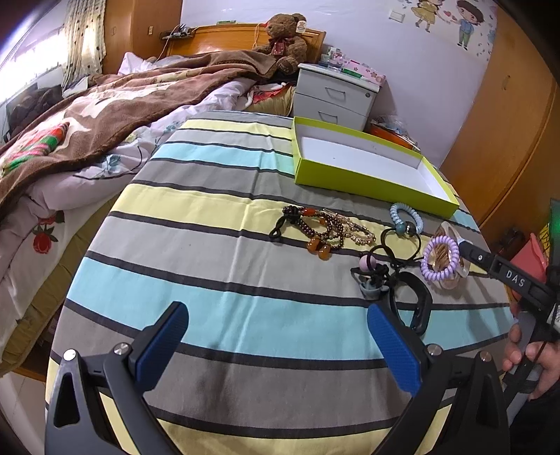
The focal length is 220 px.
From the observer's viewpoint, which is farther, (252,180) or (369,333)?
(252,180)

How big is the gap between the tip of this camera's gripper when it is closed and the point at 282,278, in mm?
40

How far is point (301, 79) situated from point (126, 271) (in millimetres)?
1104

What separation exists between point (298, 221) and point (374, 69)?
4.729 feet

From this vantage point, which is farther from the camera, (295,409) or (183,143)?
(183,143)

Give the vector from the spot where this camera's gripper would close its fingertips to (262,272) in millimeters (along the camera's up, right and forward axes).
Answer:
(9, -11, 39)

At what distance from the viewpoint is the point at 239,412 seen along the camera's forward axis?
10.2 cm

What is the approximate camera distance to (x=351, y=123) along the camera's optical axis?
35.81 inches

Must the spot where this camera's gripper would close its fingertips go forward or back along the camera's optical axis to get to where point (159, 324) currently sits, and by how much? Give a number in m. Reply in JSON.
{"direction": "back", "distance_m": 0.049}

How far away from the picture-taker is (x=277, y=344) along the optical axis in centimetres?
13.6

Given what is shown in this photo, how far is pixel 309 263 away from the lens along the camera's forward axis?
0.18 m

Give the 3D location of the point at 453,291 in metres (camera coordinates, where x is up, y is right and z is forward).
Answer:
(-0.060, 0.211, 0.188)

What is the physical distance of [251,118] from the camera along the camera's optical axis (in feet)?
1.19

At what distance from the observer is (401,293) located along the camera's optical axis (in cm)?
17.7

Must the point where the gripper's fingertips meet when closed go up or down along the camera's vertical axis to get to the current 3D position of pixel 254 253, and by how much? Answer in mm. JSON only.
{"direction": "up", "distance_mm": 24}

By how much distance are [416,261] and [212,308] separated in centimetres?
21.4

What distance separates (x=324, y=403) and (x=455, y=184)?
1.28 metres

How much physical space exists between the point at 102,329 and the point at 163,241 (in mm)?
94

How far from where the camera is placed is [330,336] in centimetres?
14.4

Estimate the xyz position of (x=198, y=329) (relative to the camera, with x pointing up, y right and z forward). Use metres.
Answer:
(-0.061, -0.054, 0.133)

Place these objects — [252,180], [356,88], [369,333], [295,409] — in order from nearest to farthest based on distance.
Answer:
[295,409]
[369,333]
[252,180]
[356,88]

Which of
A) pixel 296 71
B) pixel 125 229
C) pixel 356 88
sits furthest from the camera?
pixel 296 71

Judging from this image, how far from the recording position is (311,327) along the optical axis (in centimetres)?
14.7

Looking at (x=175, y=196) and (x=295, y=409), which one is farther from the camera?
(x=175, y=196)

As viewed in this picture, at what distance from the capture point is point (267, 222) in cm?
20.3

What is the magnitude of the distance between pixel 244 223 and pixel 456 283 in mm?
244

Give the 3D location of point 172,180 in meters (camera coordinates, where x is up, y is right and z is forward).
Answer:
(0.070, -0.121, 0.221)
